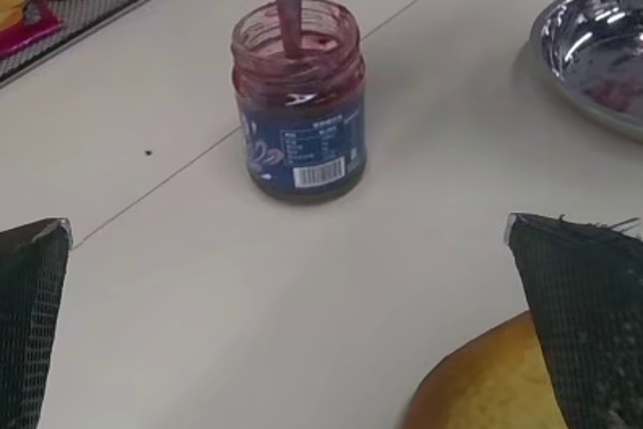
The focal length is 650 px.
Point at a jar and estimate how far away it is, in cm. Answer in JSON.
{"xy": [301, 98], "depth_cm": 26.6}
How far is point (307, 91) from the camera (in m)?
0.265
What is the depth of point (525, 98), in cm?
34.2
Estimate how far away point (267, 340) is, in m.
0.259
